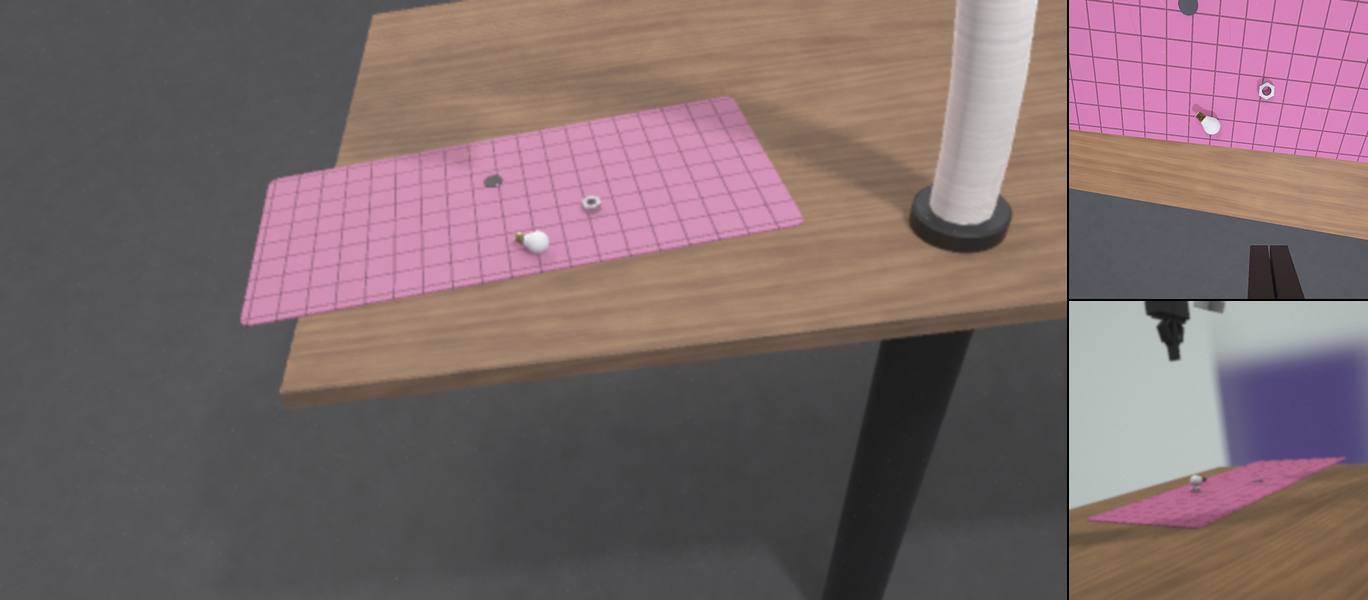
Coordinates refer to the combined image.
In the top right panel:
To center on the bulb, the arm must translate left.
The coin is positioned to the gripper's left.
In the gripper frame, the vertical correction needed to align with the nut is 1.9 centimetres up.
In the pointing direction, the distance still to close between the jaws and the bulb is 25.6 centimetres.
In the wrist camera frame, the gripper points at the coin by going up.
